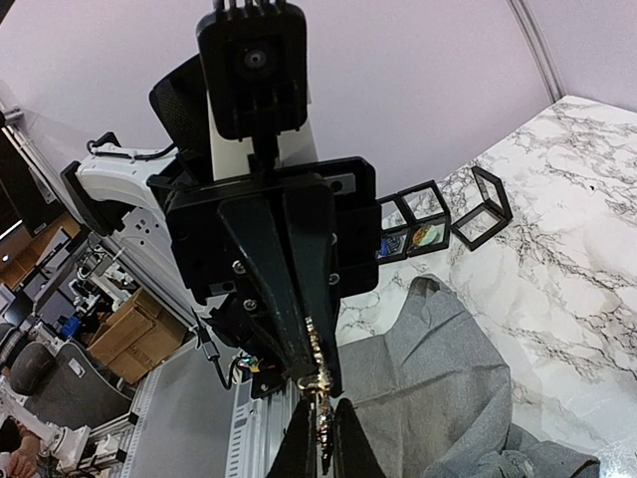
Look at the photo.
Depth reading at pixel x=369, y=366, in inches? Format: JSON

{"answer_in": 13.2}

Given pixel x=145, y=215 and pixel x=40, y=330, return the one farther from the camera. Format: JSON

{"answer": "pixel x=40, y=330"}

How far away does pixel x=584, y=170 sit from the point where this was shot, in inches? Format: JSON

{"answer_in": 15.4}

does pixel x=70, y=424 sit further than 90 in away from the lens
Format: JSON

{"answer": false}

